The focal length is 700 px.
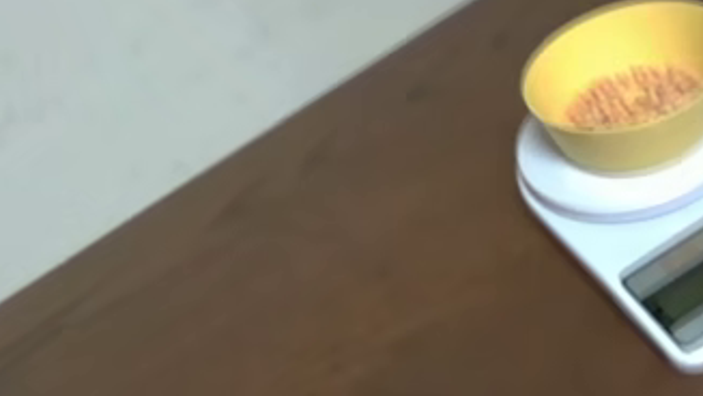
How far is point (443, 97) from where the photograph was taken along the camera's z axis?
61.3 cm

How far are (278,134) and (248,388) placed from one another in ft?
0.998

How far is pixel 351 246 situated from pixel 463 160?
0.109 meters

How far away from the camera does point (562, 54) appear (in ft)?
1.439

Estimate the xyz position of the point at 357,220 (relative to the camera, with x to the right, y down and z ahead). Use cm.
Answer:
(0.6, 1.8, 54.4)

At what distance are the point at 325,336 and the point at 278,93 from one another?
1.030 feet

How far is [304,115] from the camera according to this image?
71.2 centimetres

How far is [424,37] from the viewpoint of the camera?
2.342 feet

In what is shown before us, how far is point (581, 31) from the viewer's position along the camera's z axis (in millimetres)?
438

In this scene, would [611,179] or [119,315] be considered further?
[119,315]

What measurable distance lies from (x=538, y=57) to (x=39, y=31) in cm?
42.8

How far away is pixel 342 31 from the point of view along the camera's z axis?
69.8 cm

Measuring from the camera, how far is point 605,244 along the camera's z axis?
38.3 cm

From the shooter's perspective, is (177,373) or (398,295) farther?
(177,373)

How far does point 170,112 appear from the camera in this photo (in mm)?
685

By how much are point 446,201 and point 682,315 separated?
0.687 ft

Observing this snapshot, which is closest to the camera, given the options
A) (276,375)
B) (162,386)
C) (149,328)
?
(276,375)

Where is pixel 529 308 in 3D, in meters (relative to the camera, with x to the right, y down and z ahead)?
(0.106, 0.066, 0.405)

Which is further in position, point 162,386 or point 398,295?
point 162,386

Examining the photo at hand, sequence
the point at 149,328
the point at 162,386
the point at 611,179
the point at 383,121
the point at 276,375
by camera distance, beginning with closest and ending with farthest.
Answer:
the point at 611,179, the point at 276,375, the point at 162,386, the point at 149,328, the point at 383,121

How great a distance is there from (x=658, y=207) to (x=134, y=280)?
1.471ft

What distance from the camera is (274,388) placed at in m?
0.457

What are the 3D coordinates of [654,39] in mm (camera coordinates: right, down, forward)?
(190, -99, 426)
